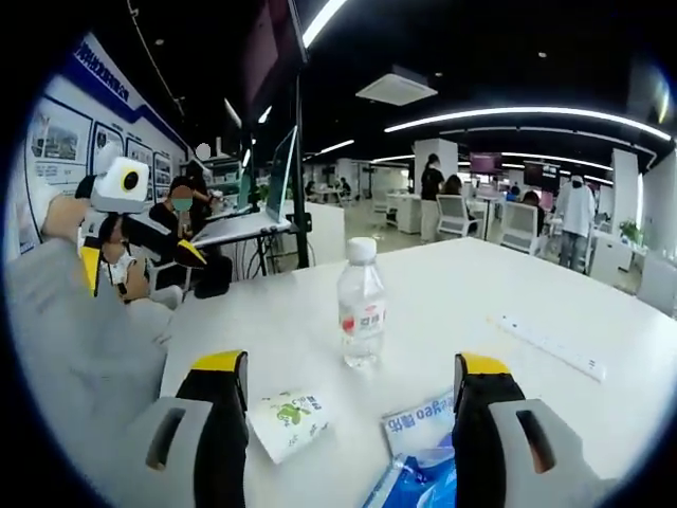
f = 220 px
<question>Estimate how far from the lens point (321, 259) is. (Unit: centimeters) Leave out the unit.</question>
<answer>217.0</answer>
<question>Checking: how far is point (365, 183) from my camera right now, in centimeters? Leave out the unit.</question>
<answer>557.2</answer>
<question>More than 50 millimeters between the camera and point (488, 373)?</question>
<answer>yep</answer>
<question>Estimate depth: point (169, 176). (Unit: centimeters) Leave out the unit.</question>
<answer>291.4</answer>
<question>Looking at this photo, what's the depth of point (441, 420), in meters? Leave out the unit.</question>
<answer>0.178</answer>
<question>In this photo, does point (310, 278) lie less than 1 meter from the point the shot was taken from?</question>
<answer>yep</answer>
